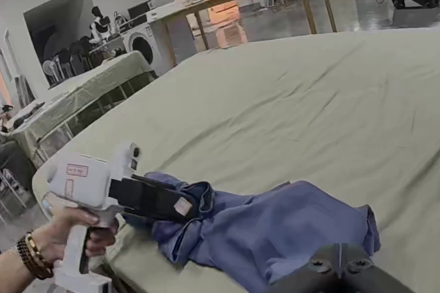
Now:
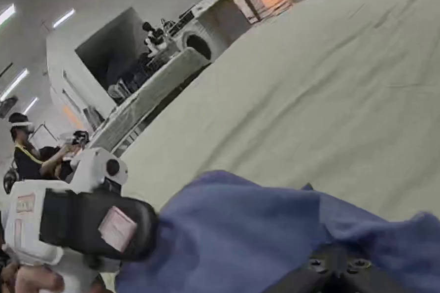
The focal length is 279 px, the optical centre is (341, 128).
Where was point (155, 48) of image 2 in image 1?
[98, 35]
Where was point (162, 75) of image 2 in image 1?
[107, 71]
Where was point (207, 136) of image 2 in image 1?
[167, 143]
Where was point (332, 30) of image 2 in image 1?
[262, 87]
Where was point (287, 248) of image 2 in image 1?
[228, 194]
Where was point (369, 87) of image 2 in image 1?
[273, 136]
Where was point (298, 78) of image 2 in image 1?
[234, 118]
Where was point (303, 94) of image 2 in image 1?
[236, 130]
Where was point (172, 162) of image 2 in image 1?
hidden
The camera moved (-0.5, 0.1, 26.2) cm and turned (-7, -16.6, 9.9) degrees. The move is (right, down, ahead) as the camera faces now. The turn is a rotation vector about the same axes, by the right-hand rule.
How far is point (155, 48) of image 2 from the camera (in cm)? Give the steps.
In image 1: (98, 35)
Lens distortion: too large to triangulate
Depth ≈ 505.6 cm
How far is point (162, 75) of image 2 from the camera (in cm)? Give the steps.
In image 1: (107, 71)
Lens distortion: too large to triangulate
Depth ≈ 170.3 cm
